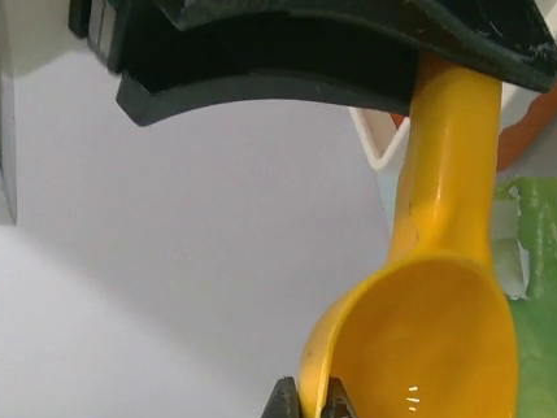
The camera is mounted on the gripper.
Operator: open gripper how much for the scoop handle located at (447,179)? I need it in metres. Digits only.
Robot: 0.027
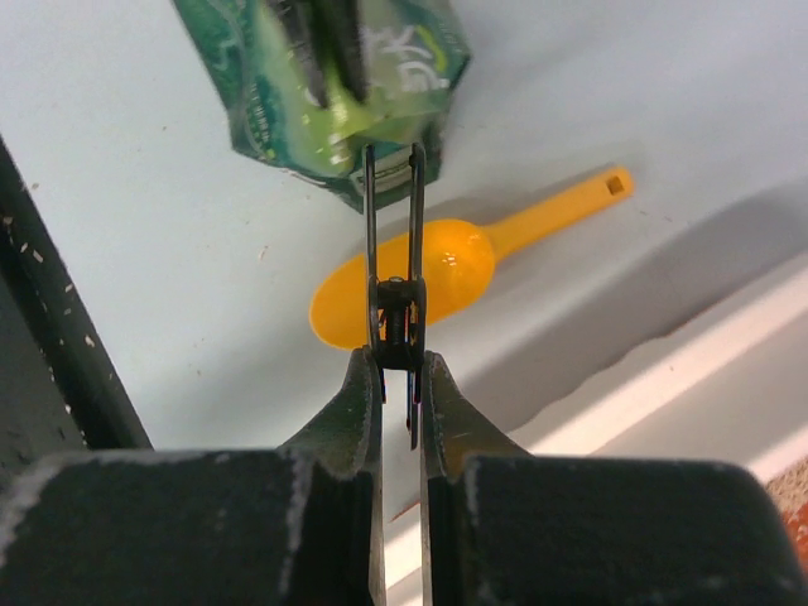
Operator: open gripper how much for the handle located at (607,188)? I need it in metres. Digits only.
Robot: 0.021
